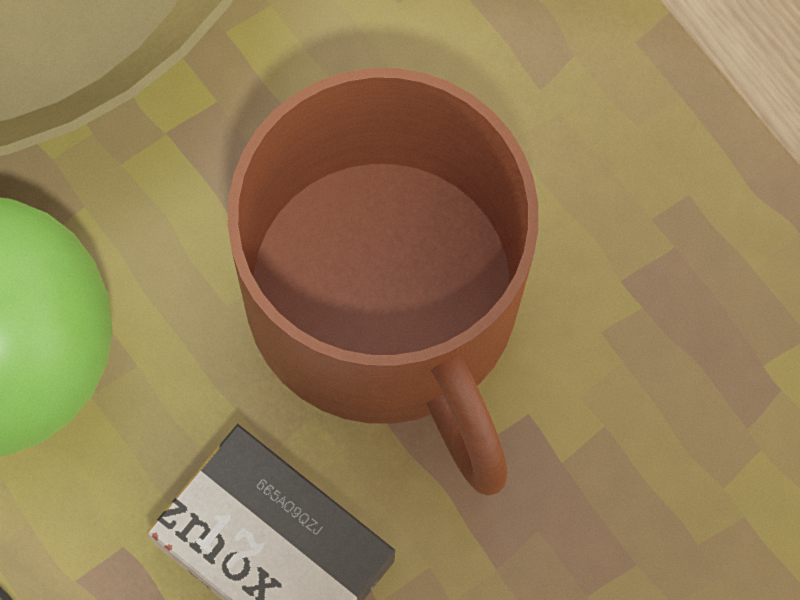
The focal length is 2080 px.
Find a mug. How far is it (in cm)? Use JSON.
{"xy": [387, 252], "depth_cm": 66.8}
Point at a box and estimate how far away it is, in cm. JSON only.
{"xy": [267, 531], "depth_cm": 61.9}
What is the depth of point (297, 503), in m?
0.621
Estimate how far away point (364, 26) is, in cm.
69.2
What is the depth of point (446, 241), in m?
0.669
